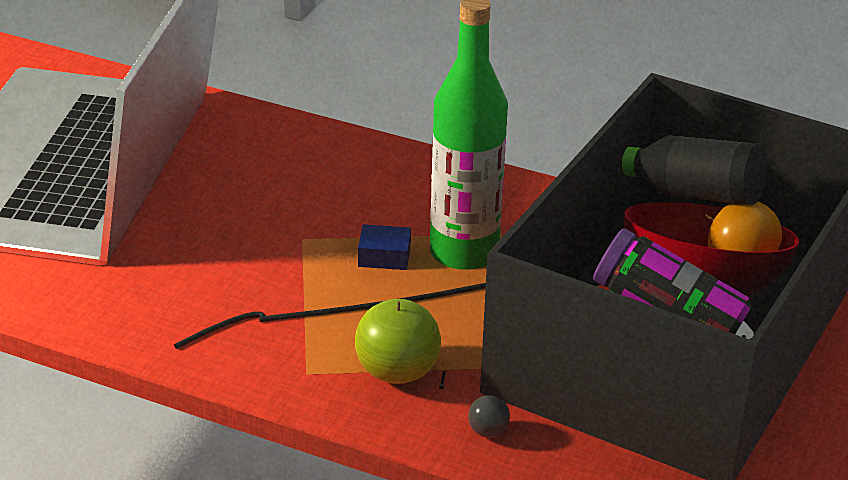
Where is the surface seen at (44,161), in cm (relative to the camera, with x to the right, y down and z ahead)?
(-43.5, -9.0, 195.0)

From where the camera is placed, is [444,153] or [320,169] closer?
[444,153]

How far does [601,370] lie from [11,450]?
4.281 feet

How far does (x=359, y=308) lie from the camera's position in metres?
1.76

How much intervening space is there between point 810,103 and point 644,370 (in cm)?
203.7

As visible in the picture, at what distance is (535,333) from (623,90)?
77.01 inches

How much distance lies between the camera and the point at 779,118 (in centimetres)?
177.3

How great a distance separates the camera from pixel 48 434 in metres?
2.62

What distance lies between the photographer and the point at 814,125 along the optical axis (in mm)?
1756

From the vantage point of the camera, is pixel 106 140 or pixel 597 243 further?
pixel 106 140

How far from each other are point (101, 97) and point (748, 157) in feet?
2.69

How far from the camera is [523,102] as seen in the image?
3.43 meters

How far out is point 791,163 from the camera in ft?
5.88

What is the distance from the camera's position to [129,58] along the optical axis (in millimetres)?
3536

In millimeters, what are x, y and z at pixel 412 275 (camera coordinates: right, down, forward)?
(-12, 38, 1811)

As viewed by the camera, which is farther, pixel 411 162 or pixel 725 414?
pixel 411 162

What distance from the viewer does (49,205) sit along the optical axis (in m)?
1.88
